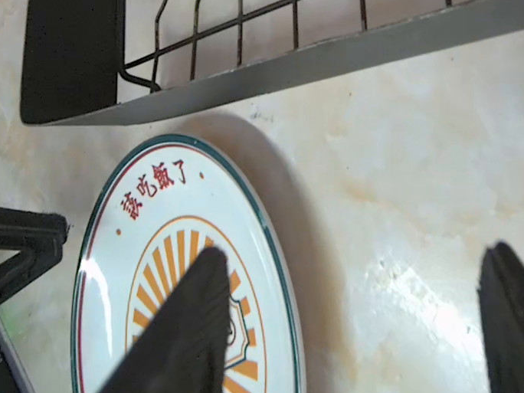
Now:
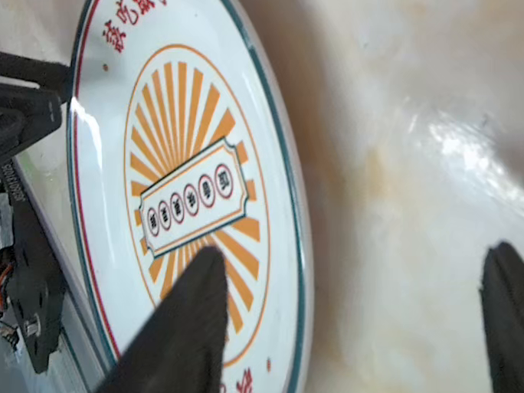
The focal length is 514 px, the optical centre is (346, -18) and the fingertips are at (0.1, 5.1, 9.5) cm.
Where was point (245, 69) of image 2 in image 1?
[257, 241]
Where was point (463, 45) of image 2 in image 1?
[453, 275]
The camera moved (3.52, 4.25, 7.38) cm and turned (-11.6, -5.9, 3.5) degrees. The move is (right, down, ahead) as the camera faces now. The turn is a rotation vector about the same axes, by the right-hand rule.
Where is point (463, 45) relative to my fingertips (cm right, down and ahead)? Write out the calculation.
In image 1: (453, 275)
Lens distortion: small, but non-square pixels can throw off triangulation
Depth by eye ≈ 12.3 cm
Right of the camera = (x − centre x) × depth ÷ focal length = (463 − 346) × 12.3 ÷ 514 = 2.8 cm
Down from the camera = (y − centre y) × depth ÷ focal length = (45 − (-18)) × 12.3 ÷ 514 = 1.5 cm
From the fingertips = (right, down, depth) − fingertips = (2.8, 1.5, 12.3) − (0.1, 5.1, 9.5) = (2.7, -3.6, 2.8) cm
If I closed now, would that point be between the fingertips? no
